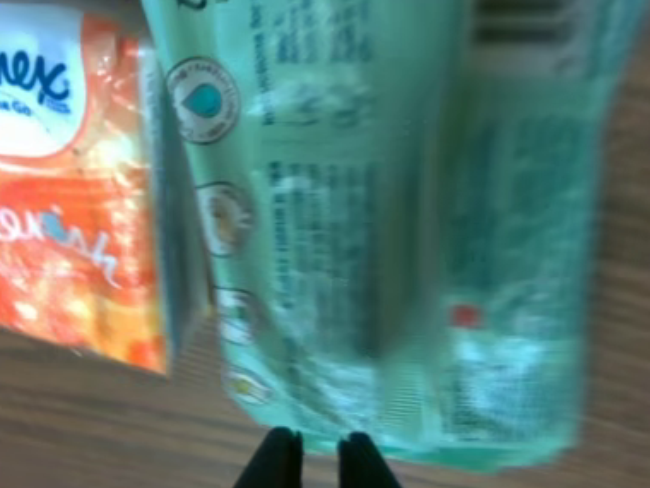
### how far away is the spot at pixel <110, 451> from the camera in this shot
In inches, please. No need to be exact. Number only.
8

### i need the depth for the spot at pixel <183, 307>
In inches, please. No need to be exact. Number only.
5

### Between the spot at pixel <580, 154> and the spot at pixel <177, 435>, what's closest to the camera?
spot at pixel <580, 154>

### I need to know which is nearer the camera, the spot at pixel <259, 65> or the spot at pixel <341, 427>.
spot at pixel <259, 65>

